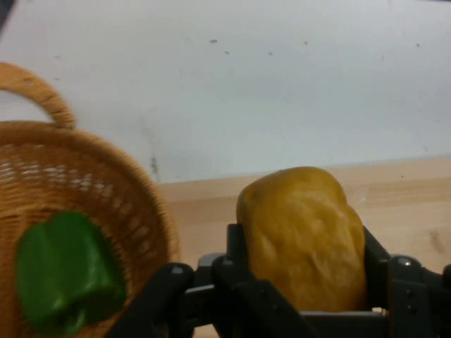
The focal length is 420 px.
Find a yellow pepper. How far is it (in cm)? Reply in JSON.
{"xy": [304, 236], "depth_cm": 15.3}
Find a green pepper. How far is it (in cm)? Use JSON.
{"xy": [71, 283], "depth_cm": 28.5}
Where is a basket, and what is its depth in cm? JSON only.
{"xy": [57, 167], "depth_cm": 36.3}
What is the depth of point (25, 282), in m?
0.289
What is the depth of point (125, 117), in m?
0.445
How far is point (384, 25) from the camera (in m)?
0.505
